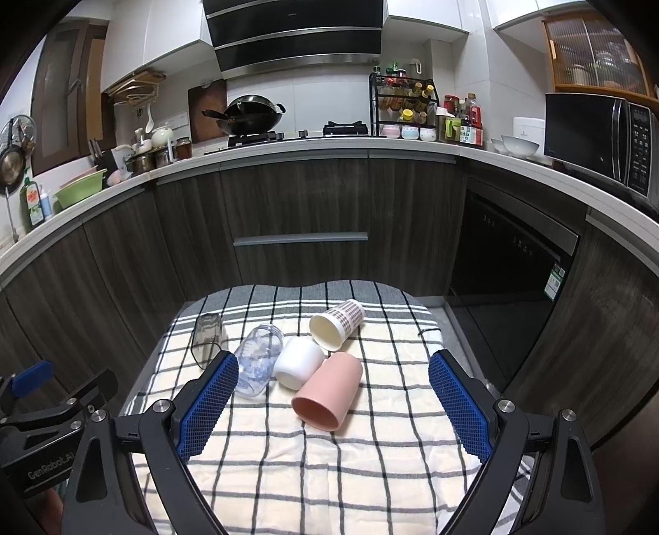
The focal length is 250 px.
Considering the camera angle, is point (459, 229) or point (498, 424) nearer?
point (498, 424)

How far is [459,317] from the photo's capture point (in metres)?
1.026

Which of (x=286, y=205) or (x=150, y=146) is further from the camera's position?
(x=150, y=146)

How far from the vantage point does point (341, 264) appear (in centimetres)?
112.6

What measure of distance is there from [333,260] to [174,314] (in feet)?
2.882

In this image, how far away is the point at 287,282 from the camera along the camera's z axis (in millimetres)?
1185

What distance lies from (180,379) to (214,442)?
6.09 inches

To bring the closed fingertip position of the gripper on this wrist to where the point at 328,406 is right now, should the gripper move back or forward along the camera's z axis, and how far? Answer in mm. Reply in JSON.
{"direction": "forward", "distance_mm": 159}

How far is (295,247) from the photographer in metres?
1.084

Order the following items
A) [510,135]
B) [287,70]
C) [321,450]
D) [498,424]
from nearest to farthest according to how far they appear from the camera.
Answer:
[498,424] → [321,450] → [510,135] → [287,70]

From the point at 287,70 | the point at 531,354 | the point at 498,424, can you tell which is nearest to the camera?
the point at 498,424

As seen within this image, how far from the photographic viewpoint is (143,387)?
360 millimetres

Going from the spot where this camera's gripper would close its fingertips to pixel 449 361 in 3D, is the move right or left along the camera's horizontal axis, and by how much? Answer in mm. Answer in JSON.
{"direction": "right", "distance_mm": 49}

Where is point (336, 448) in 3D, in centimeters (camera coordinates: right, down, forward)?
(0.5, 22.6, 29.5)

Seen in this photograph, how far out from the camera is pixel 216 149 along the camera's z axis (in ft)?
4.295

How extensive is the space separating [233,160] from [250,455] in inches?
38.50

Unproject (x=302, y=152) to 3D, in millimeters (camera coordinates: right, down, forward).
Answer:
(-112, -494, 862)

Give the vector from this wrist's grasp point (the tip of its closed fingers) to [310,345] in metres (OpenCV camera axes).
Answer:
(-0.035, 0.060, 0.258)

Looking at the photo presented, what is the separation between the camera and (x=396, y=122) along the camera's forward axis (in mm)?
1053

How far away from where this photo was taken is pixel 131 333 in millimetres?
799

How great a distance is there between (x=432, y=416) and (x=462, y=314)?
797 mm

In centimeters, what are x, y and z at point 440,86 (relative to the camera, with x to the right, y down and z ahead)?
(59.6, -109.3, 99.8)

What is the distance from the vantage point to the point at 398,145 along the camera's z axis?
0.821 m

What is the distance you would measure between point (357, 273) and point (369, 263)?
72 mm

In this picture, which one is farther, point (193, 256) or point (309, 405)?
point (193, 256)

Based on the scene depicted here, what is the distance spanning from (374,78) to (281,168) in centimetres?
75.2

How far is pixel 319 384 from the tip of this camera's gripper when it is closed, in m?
0.211
